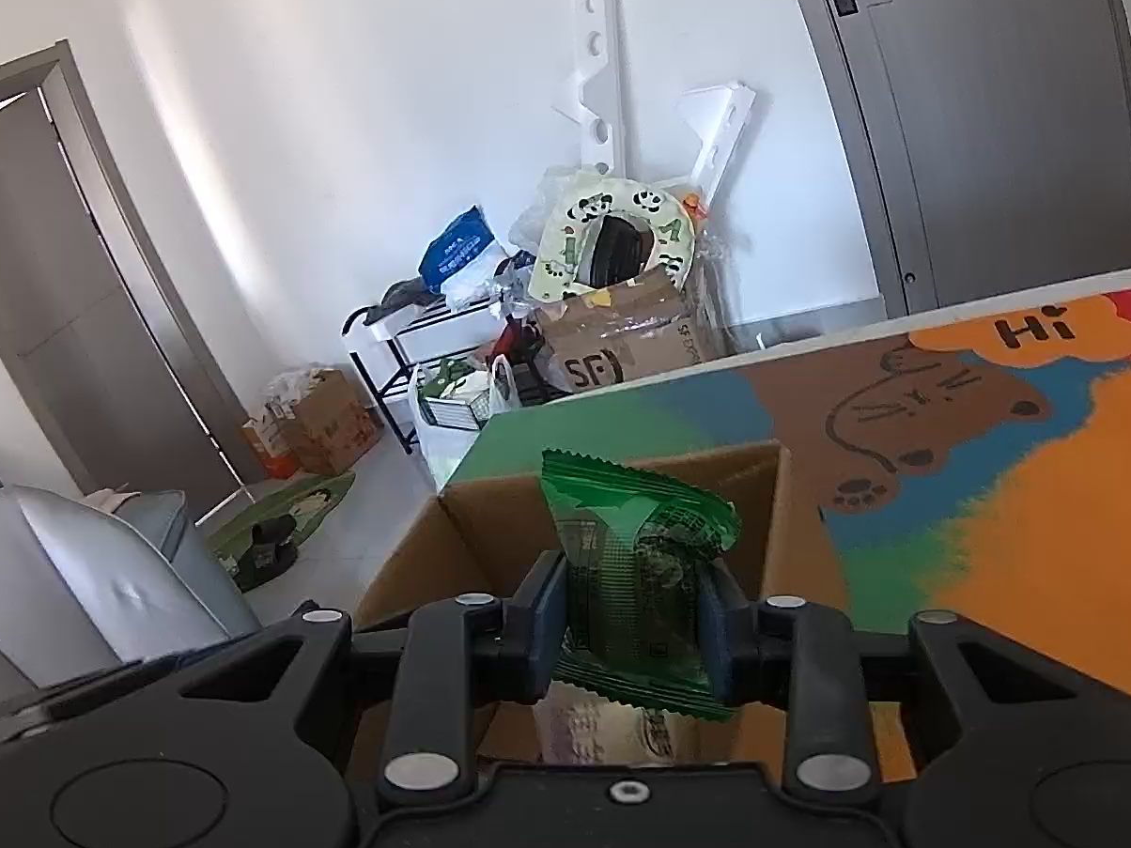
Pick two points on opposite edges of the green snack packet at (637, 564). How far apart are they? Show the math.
Physical span ≈ 4.7 cm
Edge pixels: (631, 705), (641, 471)
Span in pixels = √((641 - 631)² + (705 - 471)²) = 234 px
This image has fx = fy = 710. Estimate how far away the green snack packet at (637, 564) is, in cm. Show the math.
Depth = focal length × physical span / span in pixels = 710 × 4.7 / 234 = 14.3 cm
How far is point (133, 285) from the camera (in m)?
2.15
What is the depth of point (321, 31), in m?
1.75
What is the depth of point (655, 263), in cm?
164.1
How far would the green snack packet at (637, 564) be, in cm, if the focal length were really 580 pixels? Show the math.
Depth = focal length × physical span / span in pixels = 580 × 4.7 / 234 = 11.6 cm
